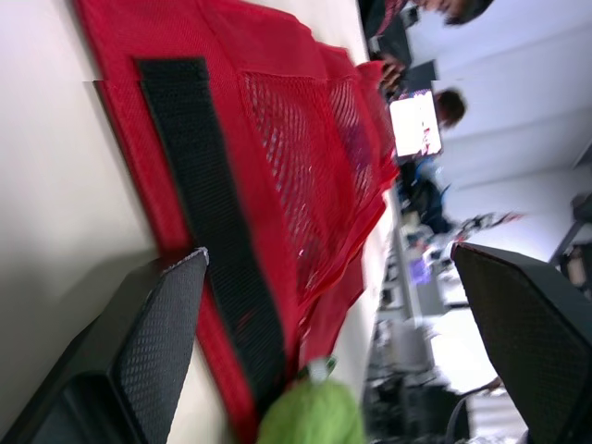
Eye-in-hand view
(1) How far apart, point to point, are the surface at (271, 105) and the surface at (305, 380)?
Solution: 10.3 centimetres
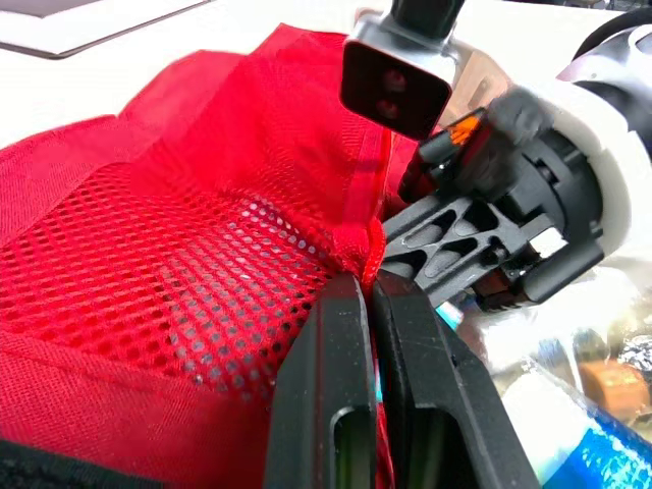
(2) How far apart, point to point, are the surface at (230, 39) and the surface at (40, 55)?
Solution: 16.3 centimetres
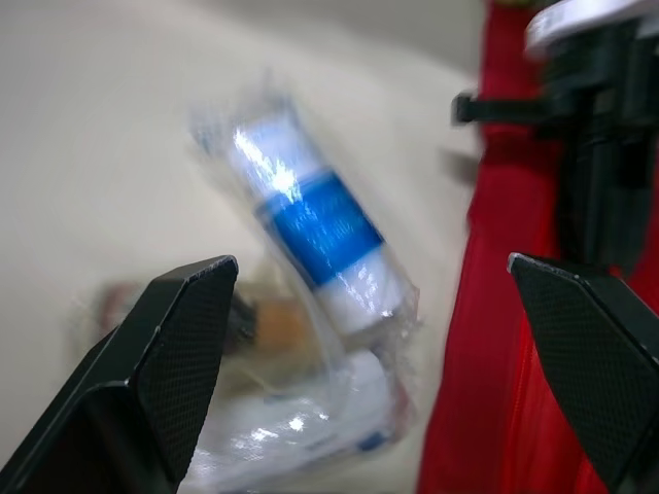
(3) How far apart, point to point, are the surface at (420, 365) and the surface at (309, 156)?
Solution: 9.2 centimetres
